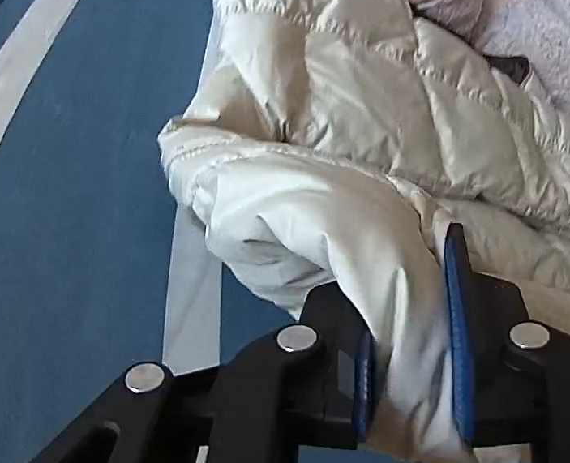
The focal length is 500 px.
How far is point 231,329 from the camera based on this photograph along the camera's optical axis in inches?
9.69

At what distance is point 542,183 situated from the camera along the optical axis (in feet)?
1.201

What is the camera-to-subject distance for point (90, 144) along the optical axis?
258mm

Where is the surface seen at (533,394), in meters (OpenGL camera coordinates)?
(0.036, -0.028, -0.069)

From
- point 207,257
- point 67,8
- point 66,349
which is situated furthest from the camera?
point 67,8

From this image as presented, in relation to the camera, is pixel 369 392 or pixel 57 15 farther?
pixel 57 15

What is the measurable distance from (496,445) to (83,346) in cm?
18.1

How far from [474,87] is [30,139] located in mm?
325

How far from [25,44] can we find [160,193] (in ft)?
0.415

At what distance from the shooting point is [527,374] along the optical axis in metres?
0.072

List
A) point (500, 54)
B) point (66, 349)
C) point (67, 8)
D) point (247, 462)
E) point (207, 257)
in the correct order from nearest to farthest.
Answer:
point (247, 462) < point (66, 349) < point (207, 257) < point (67, 8) < point (500, 54)

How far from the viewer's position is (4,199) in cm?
21.6

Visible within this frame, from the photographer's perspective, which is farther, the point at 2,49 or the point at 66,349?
the point at 2,49

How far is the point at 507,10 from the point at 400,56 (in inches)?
11.71

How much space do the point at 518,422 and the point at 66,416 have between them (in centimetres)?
17.8

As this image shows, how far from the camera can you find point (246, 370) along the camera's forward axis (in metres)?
0.078

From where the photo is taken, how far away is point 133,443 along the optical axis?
0.065 m

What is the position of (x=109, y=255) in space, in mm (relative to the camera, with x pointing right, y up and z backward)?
(-86, -15, -233)

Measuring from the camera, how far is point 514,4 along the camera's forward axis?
1.706 feet

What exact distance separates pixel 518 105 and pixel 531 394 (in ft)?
1.328

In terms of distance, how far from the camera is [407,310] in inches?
3.44

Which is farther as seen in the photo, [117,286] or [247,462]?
[117,286]

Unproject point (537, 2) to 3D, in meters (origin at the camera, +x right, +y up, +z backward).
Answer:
(0.312, 0.284, -0.521)
